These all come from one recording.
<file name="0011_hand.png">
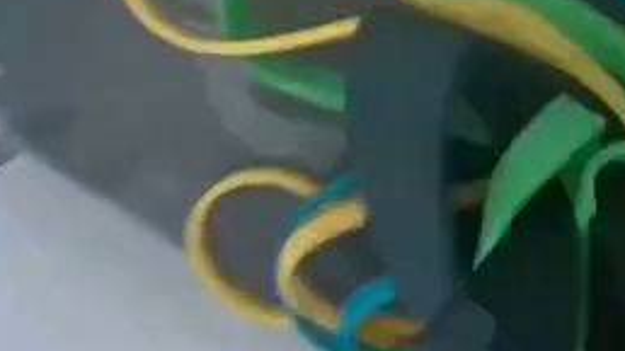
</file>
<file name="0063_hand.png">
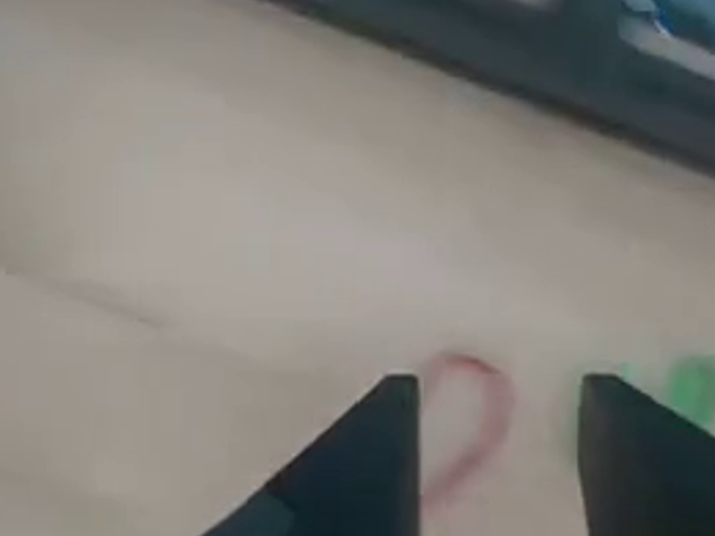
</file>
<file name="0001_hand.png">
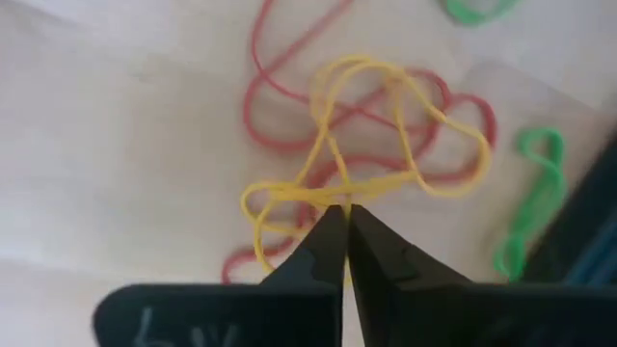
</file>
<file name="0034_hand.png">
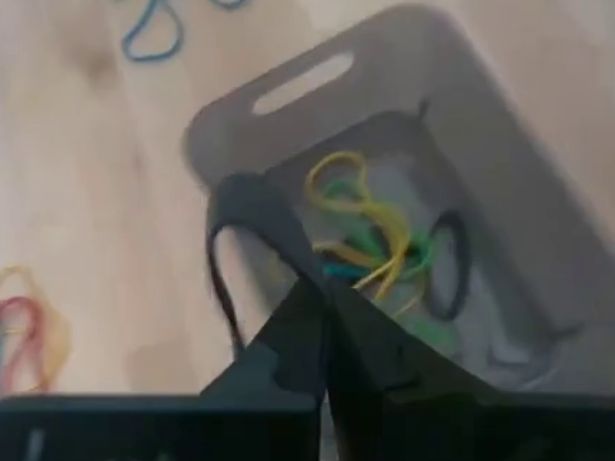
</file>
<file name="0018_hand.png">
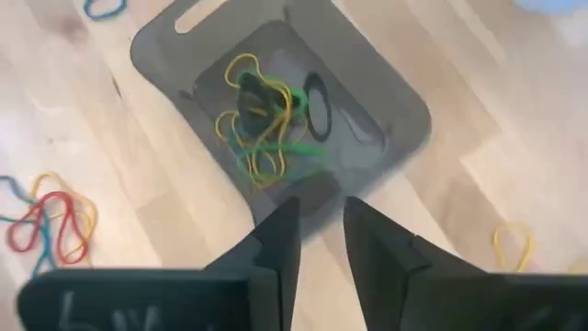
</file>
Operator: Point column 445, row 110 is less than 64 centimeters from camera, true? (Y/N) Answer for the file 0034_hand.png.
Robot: Y
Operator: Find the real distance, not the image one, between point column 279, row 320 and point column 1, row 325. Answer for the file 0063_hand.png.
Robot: 7.6 centimeters
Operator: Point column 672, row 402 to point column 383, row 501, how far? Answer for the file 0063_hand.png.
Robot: 19.0 centimeters
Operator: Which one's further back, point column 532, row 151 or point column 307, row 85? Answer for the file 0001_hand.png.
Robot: point column 532, row 151
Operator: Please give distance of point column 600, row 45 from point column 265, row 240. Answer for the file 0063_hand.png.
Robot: 10.9 centimeters
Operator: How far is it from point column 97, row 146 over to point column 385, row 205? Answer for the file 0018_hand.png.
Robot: 28.7 centimeters
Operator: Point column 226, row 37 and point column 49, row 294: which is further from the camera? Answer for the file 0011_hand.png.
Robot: point column 49, row 294
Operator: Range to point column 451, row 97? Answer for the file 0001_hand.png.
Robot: 12.4 centimeters
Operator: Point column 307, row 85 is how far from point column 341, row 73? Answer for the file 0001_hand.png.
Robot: 1.3 centimeters
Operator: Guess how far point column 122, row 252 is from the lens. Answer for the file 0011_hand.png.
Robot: 15.5 centimeters
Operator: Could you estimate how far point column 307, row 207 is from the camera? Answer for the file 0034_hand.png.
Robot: 28.4 centimeters
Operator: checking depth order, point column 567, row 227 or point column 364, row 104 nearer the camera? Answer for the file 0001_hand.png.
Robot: point column 364, row 104
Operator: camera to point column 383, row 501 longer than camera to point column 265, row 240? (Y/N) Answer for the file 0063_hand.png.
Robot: N
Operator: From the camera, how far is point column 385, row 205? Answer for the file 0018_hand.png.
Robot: 26.6 centimeters
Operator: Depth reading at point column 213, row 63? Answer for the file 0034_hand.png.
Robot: 32.4 centimeters
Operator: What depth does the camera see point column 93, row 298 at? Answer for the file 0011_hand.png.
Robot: 16.2 centimeters
